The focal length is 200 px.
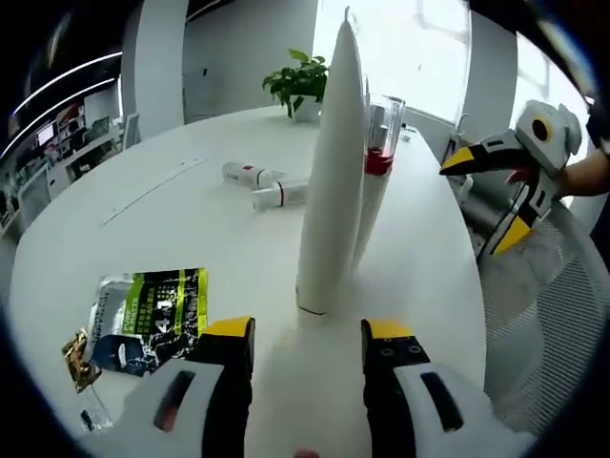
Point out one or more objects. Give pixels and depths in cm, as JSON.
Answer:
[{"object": "pump bottle", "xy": [375, 181], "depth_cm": 11.6}]

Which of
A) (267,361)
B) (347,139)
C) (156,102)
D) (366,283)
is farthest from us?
(156,102)

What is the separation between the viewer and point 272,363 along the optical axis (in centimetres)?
12.8

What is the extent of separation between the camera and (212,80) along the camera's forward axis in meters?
2.234

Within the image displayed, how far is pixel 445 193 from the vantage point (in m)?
0.400

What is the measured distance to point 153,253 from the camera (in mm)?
192

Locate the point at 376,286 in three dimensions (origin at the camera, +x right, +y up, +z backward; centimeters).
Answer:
(6.9, -5.9, -19.2)

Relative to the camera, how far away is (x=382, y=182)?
11.9cm

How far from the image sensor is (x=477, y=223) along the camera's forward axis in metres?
1.168

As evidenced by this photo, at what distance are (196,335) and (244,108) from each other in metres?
3.015

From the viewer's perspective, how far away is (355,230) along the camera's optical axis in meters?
0.102

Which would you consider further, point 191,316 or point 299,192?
point 299,192

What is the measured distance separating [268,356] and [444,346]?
0.163 m

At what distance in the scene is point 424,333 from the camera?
0.150 meters

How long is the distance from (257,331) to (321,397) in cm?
7.5

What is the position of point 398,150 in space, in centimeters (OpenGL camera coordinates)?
(31.8, 27.6, -62.4)

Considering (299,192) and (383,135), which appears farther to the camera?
(299,192)

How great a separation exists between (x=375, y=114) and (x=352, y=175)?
0.166 ft
